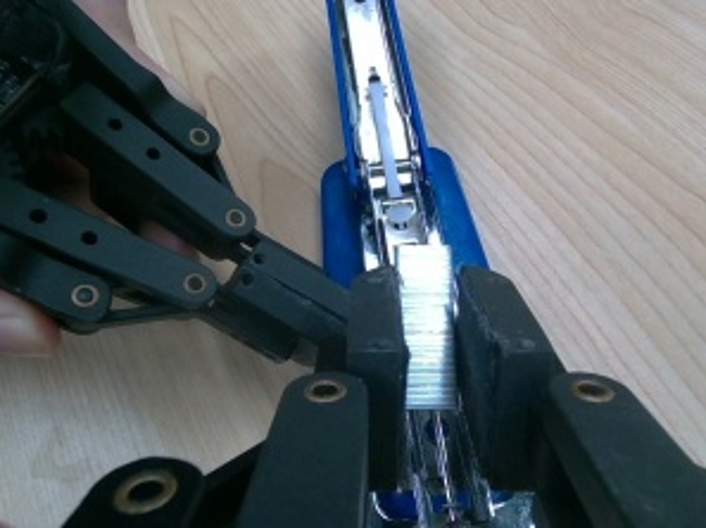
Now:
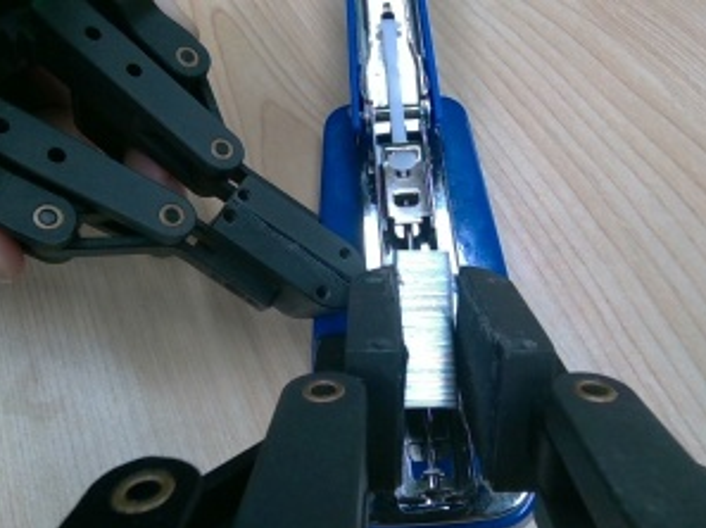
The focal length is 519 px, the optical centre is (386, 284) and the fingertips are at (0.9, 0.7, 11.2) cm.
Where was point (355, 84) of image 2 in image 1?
[349, 144]
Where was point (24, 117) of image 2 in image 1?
[59, 206]
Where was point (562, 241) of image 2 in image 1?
[551, 275]
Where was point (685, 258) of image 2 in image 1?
[666, 282]
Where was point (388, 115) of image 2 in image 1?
[382, 171]
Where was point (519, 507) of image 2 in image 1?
out of view
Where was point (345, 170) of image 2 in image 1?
[345, 222]
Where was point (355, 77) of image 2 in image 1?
[349, 137]
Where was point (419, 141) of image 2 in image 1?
[413, 193]
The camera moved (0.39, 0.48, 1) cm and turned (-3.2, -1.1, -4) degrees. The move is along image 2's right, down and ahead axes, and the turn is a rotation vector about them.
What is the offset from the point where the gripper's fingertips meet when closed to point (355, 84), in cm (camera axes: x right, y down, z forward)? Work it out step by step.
Same point in image 1: (349, 144)
Lens distortion: small
Corrected for the turn = (349, 144) rotated by (3.2, 1.1, 4) degrees = (369, 111)
Disparity in y = 111 − 84 = 27 px
Pixels from centre = 111 − 284 = -173 px
Depth = (focal length × move down − pixels from centre × move ahead) ÷ disparity = (519 × 0.48 − (-173) × 1) ÷ 27 = (249.12 − (-173)) ÷ 27 = 422.12 ÷ 27 = 15.6 cm
Right of the camera = (x − centre x) × depth ÷ focal length = (355 − 386) × 15.6 ÷ 519 = -0.9 cm
Down from the camera = (y − centre y) × depth ÷ focal length = (84 − 284) × 15.6 ÷ 519 = -6.0 cm
From the fingertips = (right, down, depth) − fingertips = (-0.9, -6.0, 15.6) − (0.9, 0.7, 11.2) = (-1.8, -6.7, 4.4) cm
Between the fingers? no
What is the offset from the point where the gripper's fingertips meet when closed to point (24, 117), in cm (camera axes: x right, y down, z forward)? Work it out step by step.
Same point in image 1: (59, 206)
Lens distortion: small
Corrected for the turn = (59, 206) rotated by (3.2, 1.1, 4) degrees = (76, 155)
Disparity in x = 76 − 24 = 52 px
Pixels from centre = 76 − 386 = -310 px
Depth = (focal length × move right − pixels from centre × move ahead) ÷ disparity = (519 × 0.39 − (-310) × 1) ÷ 52 = (202.41 − (-310)) ÷ 52 = 512.41 ÷ 52 = 9.9 cm
Right of the camera = (x − centre x) × depth ÷ focal length = (24 − 386) × 9.9 ÷ 519 = -6.9 cm
Down from the camera = (y − centre y) × depth ÷ focal length = (117 − 284) × 9.9 ÷ 519 = -3.2 cm
From the fingertips = (right, down, depth) − fingertips = (-6.9, -3.2, 9.9) − (0.9, 0.7, 11.2) = (-7.8, -3.9, -1.3) cm
Between the fingers? no
